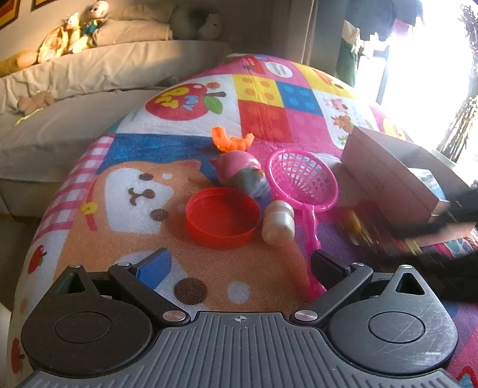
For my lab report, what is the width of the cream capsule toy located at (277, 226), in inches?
about 1.0 in
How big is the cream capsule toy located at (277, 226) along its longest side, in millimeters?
about 38 mm
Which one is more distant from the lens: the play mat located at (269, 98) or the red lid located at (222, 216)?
the play mat
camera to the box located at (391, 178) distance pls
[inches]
about 8.8 in
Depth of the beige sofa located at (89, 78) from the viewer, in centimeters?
about 87.7 cm
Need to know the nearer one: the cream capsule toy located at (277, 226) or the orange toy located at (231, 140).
the cream capsule toy
